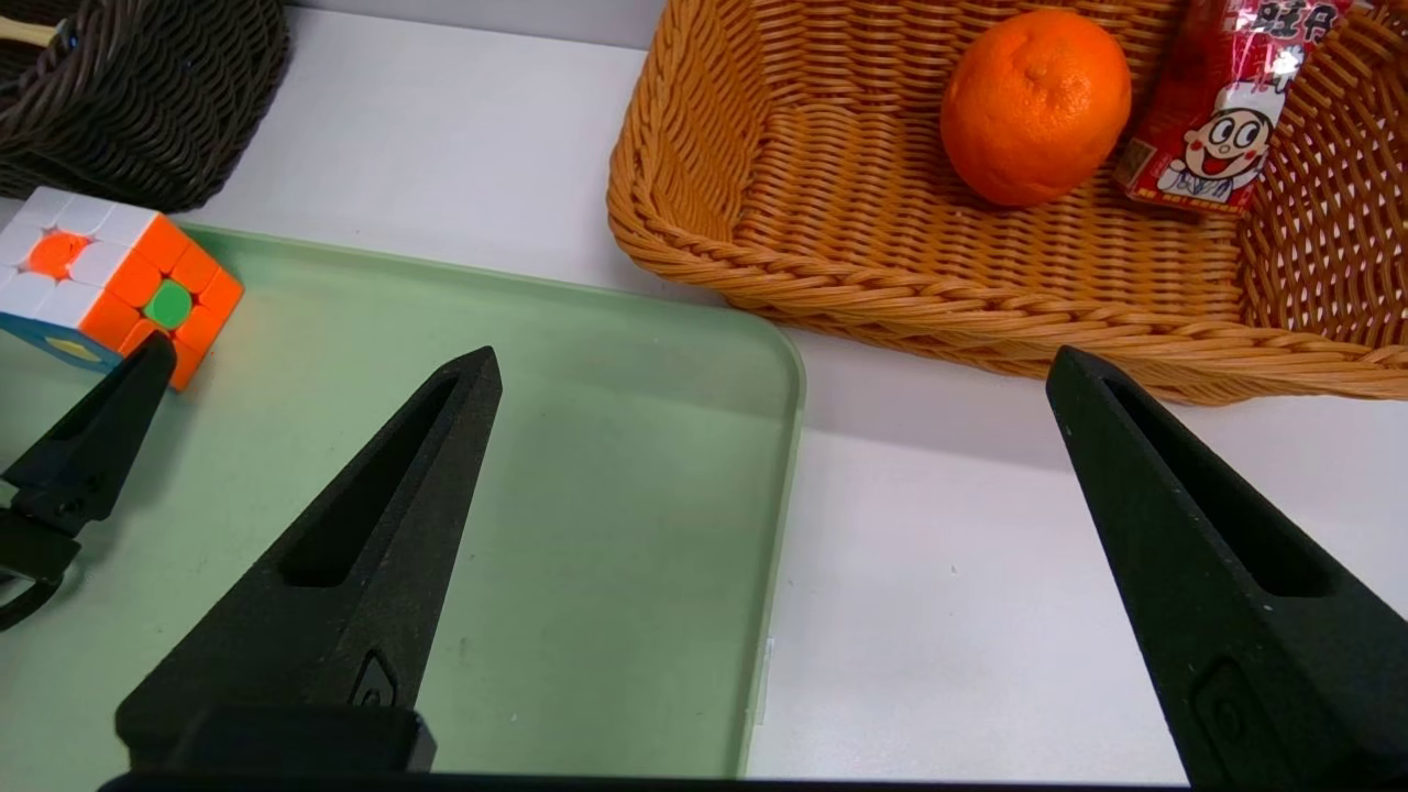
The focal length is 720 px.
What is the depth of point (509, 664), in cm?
25.8
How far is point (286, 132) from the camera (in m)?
0.372
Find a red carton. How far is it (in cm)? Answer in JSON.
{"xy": [1220, 109], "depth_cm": 27.0}
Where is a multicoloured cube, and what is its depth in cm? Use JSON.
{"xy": [109, 279], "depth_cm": 26.4}
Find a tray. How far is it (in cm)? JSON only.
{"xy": [549, 496], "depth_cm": 28.5}
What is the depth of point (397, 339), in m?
0.316
